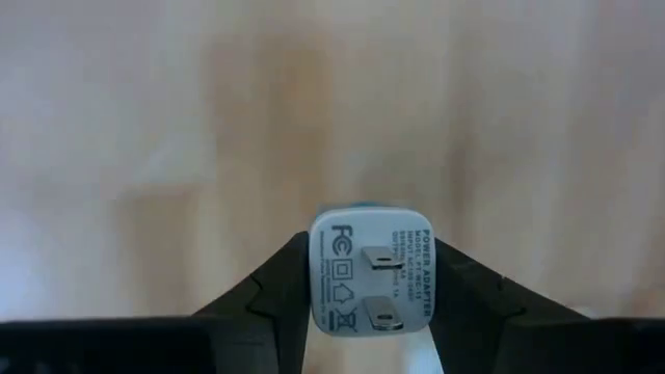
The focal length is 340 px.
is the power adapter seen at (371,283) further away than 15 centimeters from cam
no
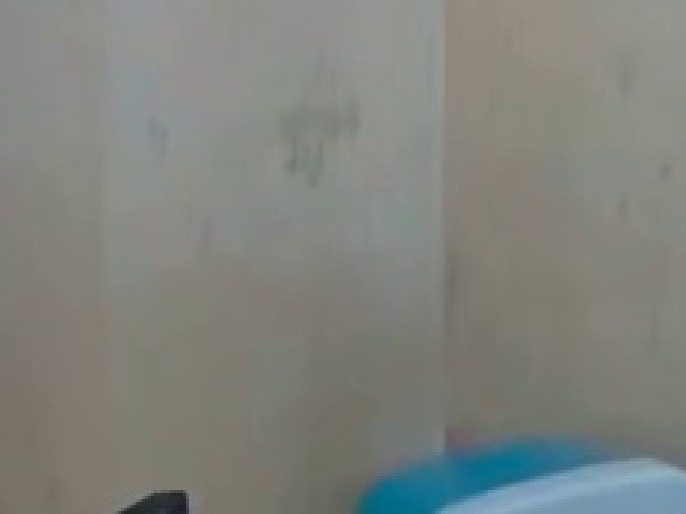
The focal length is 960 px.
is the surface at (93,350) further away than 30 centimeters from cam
no
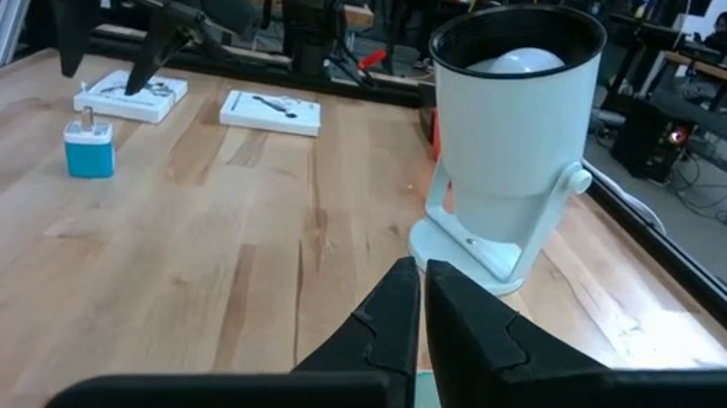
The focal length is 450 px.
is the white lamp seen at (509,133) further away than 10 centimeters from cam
yes
